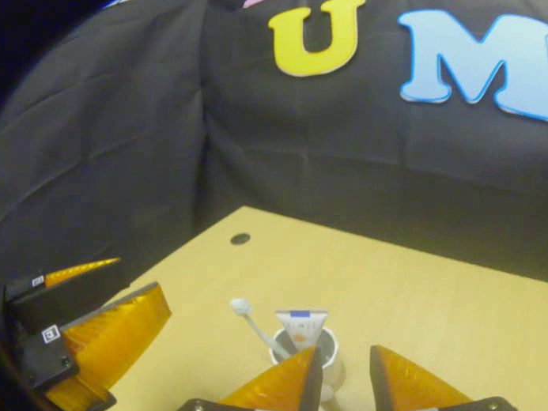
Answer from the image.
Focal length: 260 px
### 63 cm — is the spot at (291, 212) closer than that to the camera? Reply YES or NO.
NO.

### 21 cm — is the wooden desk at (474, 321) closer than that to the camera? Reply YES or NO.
NO.

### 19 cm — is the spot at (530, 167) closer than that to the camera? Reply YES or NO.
NO.

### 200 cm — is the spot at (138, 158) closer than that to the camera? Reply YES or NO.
YES.

